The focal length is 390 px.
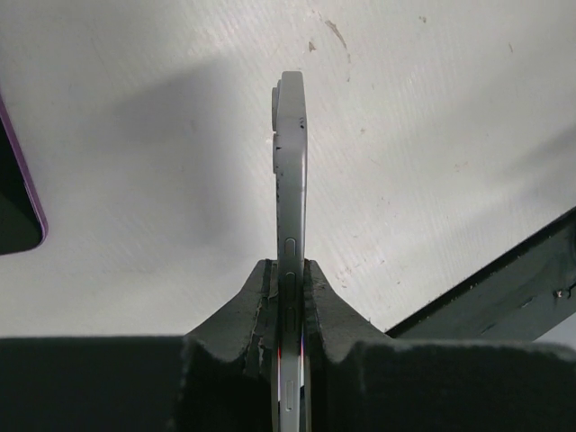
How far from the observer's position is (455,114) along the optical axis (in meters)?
0.265

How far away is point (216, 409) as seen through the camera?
1.45 inches

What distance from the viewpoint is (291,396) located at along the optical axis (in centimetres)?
12.8

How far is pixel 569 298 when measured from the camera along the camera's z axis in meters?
0.403

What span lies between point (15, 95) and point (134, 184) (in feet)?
0.218

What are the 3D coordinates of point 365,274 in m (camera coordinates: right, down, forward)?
(0.060, 0.045, 0.300)

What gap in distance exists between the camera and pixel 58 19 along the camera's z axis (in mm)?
176

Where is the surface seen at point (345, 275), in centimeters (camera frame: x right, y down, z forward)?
(4.3, 4.5, 29.4)

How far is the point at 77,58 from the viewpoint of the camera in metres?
0.184

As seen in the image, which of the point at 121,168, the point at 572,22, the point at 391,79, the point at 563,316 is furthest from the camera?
the point at 563,316

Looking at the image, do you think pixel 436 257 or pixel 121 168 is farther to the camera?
pixel 436 257

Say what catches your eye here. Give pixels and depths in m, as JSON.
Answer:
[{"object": "phone", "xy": [290, 162], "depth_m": 0.096}]

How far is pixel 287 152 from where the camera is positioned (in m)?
0.095

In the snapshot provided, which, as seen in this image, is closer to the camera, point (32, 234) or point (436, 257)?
point (32, 234)

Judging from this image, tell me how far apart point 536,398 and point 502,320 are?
0.411 metres

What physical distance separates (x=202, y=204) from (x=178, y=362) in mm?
206

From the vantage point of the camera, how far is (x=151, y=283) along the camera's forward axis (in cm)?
24.5

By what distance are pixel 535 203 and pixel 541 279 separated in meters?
0.092
